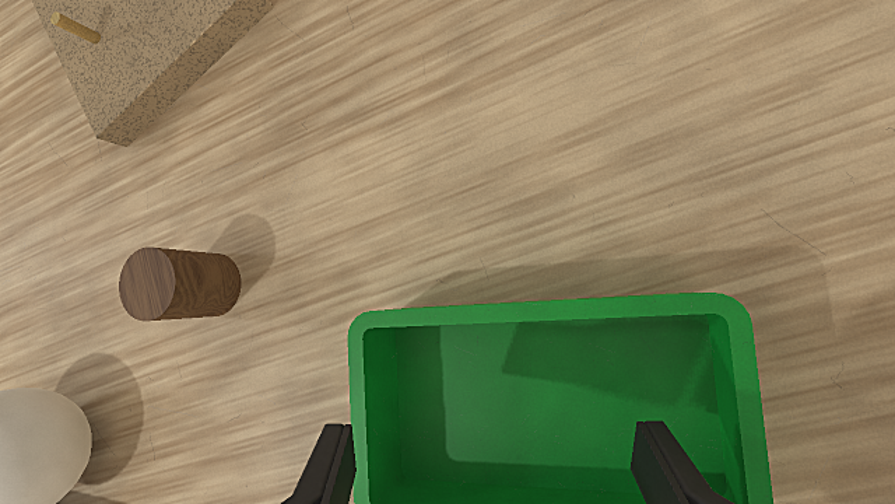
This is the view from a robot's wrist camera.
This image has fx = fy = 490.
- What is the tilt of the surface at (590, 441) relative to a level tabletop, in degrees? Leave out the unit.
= 0
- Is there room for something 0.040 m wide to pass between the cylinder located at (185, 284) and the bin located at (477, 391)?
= yes
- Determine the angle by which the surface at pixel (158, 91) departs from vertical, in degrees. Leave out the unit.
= 0
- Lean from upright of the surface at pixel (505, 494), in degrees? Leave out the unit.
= 0
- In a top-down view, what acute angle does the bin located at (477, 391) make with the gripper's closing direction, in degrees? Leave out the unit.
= 3
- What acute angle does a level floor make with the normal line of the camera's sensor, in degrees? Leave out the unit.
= 72
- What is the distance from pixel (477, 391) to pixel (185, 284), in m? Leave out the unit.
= 0.139
